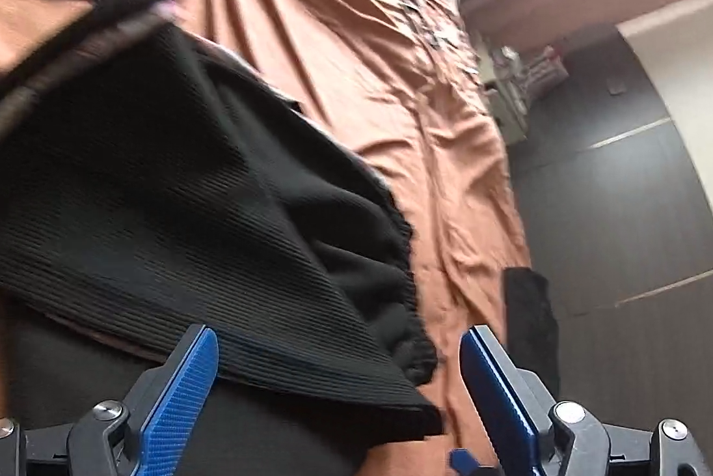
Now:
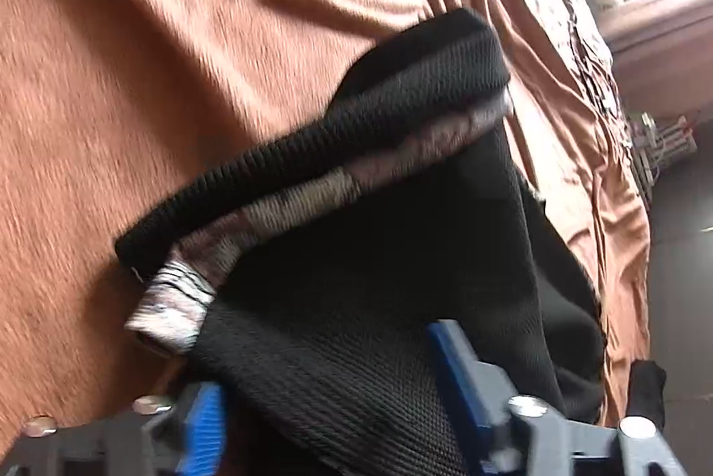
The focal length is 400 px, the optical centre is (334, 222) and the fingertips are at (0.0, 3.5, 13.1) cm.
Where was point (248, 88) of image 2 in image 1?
[8, 52]
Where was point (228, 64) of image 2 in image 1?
out of view
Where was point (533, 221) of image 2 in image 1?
[265, 109]
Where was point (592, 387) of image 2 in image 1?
[383, 266]
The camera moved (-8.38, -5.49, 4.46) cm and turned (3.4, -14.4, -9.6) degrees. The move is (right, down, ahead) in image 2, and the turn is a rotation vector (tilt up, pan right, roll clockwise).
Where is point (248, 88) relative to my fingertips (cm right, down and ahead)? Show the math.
In image 1: (8, 52)
Lens distortion: too large to triangulate
Estimated depth: about 14.1 cm
Right of the camera: about -3.2 cm
Down from the camera: about -5.0 cm
Offset = (right, down, depth) - fingertips = (-3.2, -5.0, 14.1) - (0.0, 3.5, 13.1) = (-3.2, -8.5, 1.0) cm
Between the fingers? no
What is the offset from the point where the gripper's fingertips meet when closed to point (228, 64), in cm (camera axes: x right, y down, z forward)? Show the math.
In image 1: out of view, so can't triangulate
Estimated depth: about 13.6 cm
Right of the camera: about -3.9 cm
Down from the camera: about -5.8 cm
Offset = (right, down, depth) - fingertips = (-3.9, -5.8, 13.6) - (0.0, 3.5, 13.1) = (-3.9, -9.3, 0.5) cm
Between the fingers? no
